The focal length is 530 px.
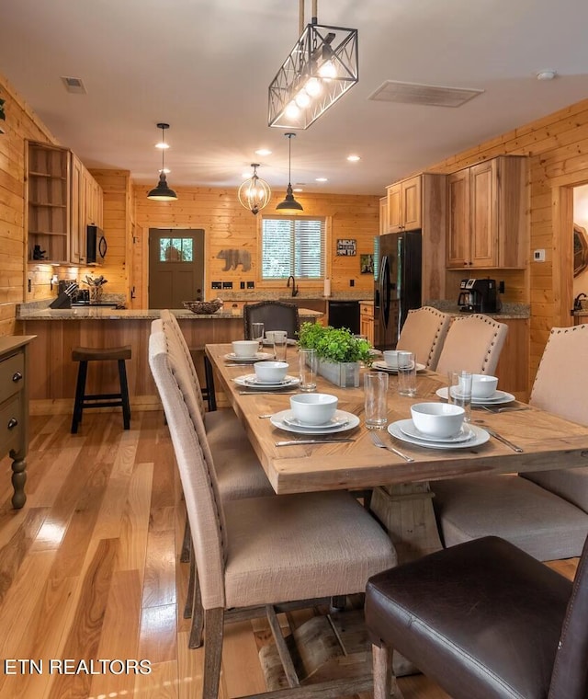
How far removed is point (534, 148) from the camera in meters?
4.91

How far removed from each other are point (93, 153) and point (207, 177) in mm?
1615

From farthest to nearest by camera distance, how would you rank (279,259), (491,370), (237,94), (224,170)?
(279,259) → (224,170) → (237,94) → (491,370)

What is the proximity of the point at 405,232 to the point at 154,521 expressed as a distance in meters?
4.40

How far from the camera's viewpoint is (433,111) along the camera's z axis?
455cm

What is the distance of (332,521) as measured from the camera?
1.45 meters

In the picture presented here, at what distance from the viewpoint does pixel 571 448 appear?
128cm

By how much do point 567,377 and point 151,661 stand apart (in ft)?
5.44

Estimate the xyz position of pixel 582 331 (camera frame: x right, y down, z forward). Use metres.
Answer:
(1.02, -0.06, 1.87)

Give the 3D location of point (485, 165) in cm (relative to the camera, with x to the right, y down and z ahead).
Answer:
(187, -179, 516)

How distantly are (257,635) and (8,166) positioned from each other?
396 centimetres

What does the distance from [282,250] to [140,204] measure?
7.34 feet

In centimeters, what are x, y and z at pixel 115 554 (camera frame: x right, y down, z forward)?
(-75, 86, 223)

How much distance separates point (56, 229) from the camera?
4.95 metres

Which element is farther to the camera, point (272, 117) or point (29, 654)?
point (272, 117)

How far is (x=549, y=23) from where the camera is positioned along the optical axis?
3.03 metres

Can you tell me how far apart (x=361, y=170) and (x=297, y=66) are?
4.54 m

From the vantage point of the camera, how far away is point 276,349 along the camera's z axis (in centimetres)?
249

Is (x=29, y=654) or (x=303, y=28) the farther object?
(x=303, y=28)

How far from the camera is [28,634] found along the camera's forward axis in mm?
1718

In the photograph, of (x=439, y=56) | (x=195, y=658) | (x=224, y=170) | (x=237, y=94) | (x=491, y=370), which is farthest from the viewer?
(x=224, y=170)

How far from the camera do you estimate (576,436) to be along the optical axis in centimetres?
136

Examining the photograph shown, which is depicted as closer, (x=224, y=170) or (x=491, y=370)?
(x=491, y=370)
